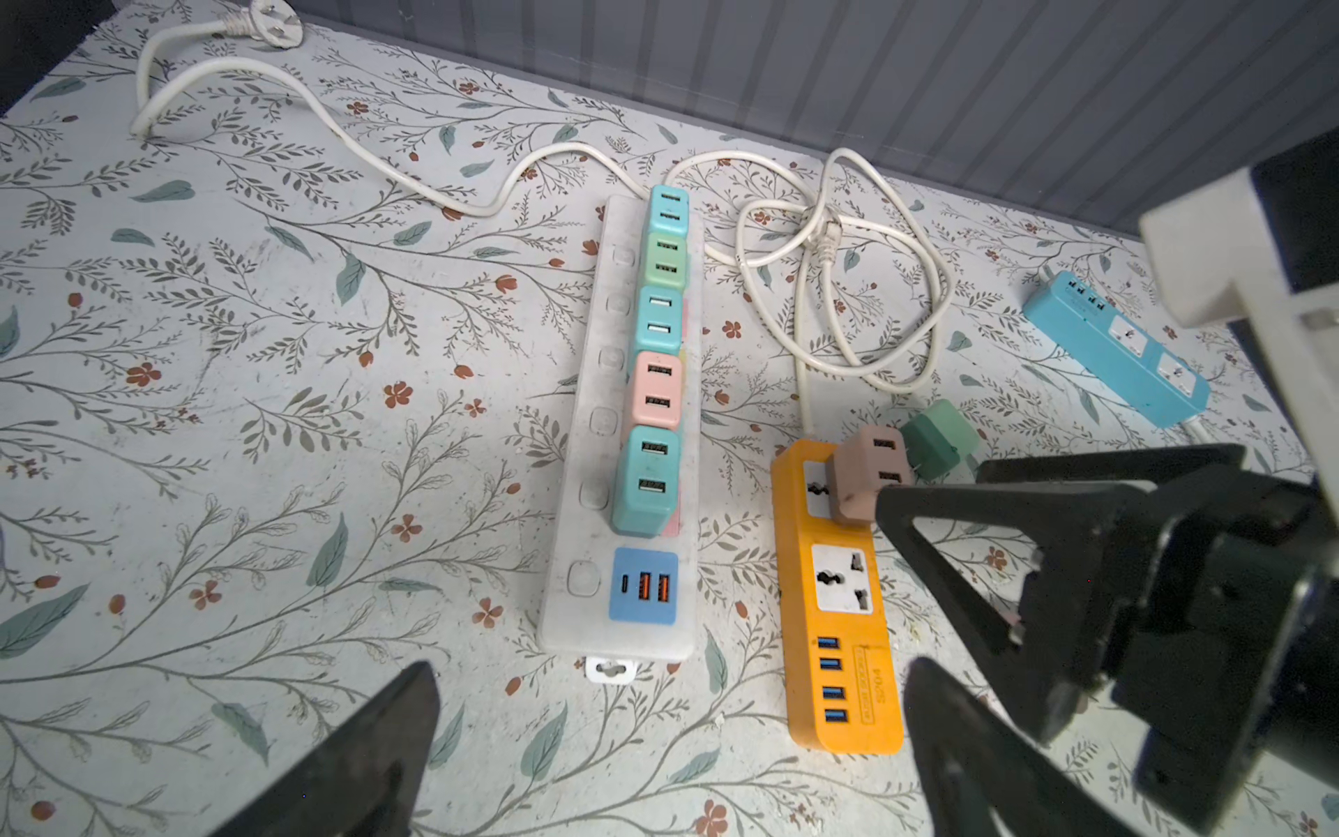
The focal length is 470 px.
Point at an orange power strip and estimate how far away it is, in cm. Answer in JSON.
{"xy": [844, 707], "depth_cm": 23.7}
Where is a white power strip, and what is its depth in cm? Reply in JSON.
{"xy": [579, 629], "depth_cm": 22.5}
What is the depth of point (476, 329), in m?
0.318
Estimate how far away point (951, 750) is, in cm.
8.0
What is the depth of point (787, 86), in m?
0.489
